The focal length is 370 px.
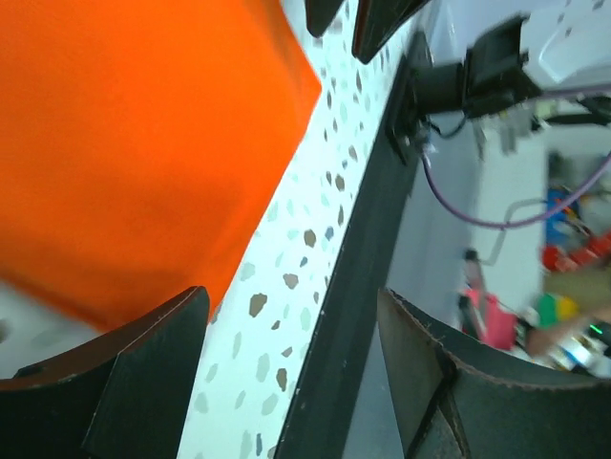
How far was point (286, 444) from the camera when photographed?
11.18 inches

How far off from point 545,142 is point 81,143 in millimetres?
3551

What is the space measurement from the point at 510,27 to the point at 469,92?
0.07 m

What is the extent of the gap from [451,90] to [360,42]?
0.901 feet

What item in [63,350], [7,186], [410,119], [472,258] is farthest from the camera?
[472,258]

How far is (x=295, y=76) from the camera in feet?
0.85

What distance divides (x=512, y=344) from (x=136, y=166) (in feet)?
3.49

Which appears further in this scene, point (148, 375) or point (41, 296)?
point (41, 296)

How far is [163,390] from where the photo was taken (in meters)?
0.10

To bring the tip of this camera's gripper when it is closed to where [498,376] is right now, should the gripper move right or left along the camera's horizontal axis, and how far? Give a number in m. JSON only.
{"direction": "right", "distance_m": 0.041}

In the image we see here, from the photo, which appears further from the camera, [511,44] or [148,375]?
[511,44]

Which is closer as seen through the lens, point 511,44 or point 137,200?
point 137,200

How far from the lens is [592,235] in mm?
2447

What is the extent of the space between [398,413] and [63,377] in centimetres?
9.3

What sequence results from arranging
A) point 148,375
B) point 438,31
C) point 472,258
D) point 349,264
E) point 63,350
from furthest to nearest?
point 472,258 → point 438,31 → point 349,264 → point 63,350 → point 148,375

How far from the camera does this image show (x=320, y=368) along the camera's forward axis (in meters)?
0.32

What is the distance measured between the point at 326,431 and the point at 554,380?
0.31 meters

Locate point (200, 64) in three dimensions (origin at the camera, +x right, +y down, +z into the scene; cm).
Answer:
(-5.8, -8.7, 19.2)

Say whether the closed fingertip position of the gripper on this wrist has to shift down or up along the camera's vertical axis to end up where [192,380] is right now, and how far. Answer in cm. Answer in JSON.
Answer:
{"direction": "down", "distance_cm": 2.7}

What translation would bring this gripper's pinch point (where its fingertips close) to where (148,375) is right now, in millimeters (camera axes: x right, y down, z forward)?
(-33, 11, -56)

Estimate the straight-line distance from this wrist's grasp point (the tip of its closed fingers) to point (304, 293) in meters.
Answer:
0.16

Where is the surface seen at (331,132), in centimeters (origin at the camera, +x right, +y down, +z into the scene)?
(1.8, -8.9, 33.1)

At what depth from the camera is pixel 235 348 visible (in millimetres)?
236

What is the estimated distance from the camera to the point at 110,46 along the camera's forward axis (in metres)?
0.15

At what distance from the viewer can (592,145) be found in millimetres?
2920

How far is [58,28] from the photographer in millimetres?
140

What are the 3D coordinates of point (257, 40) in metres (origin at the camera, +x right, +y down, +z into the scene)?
(-0.033, -0.117, 0.225)
